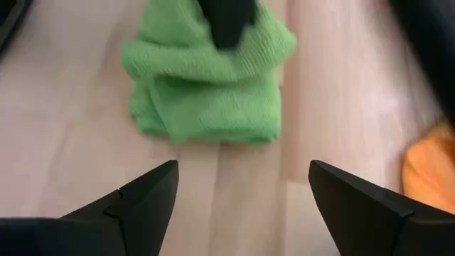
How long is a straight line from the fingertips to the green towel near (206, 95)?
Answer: Something like 1.9 inches.
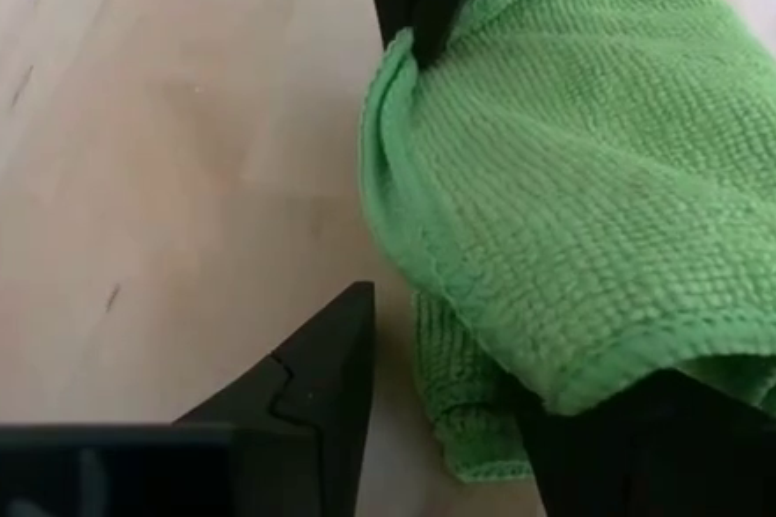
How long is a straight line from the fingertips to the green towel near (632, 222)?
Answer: Something like 1.6 inches.
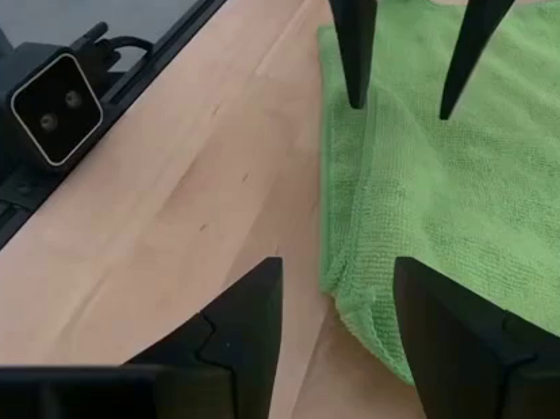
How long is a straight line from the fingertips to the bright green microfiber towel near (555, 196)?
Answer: Something like 6.1 inches.
